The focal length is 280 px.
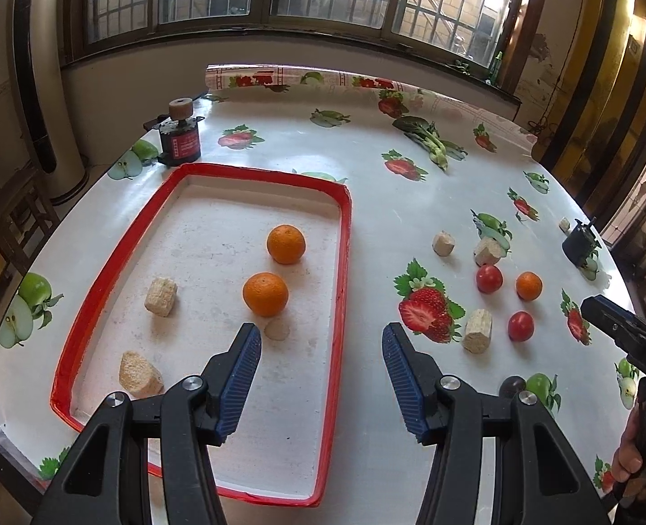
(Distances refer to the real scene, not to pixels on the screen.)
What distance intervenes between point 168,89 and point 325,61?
0.87 m

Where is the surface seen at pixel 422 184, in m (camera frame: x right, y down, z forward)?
(0.151, -0.118, 0.392)

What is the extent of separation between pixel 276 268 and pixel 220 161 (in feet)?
0.68

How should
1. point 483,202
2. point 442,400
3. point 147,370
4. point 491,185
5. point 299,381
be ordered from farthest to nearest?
1. point 491,185
2. point 483,202
3. point 299,381
4. point 147,370
5. point 442,400

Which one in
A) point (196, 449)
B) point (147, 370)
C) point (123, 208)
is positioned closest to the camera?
point (196, 449)

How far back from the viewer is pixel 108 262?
18.9 centimetres

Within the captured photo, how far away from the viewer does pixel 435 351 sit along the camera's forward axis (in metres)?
0.22

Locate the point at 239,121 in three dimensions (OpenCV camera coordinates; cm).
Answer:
(-15.4, -25.8, 44.8)

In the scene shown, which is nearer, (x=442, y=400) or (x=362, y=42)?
(x=442, y=400)

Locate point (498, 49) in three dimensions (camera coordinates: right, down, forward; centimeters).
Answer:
(91.2, -108.7, 89.1)

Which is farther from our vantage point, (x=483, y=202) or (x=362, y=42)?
(x=362, y=42)

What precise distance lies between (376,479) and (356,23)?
1.64 metres

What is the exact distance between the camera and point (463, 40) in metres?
1.00

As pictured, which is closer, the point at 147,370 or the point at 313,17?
the point at 147,370

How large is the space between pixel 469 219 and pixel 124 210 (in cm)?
45.8

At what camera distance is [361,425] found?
177 mm

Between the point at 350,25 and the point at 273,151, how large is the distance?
117.4 cm

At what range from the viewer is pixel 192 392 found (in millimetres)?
71

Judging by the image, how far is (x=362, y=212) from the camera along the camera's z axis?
1.064 feet

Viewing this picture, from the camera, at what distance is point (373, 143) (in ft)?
1.50

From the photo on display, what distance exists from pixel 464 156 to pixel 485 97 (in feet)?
3.24

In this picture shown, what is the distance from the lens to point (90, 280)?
0.671 ft

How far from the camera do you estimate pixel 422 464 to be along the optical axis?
6.27 inches
